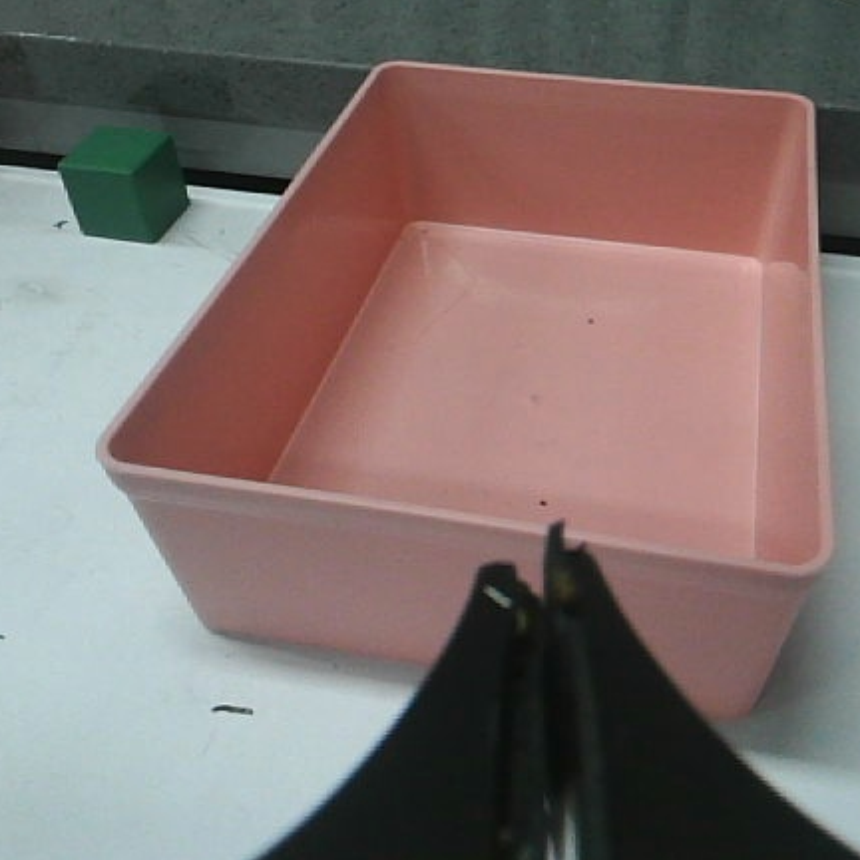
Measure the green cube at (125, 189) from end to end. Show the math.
Actual size: about 7.2 cm
Edges: (107, 127), (142, 242)
Size in the image = sqrt((142 - 107)^2 + (242 - 127)^2) = 120 px
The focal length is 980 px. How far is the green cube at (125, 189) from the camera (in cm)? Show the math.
Depth = focal length * actual size / size in the image = 980 * 7.2 / 120 = 58.8 cm
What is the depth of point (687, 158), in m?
0.542
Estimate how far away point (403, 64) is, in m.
0.540
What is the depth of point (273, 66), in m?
0.577
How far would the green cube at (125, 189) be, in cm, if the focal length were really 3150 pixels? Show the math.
Depth = focal length * actual size / size in the image = 3150 * 7.2 / 120 = 189.0 cm
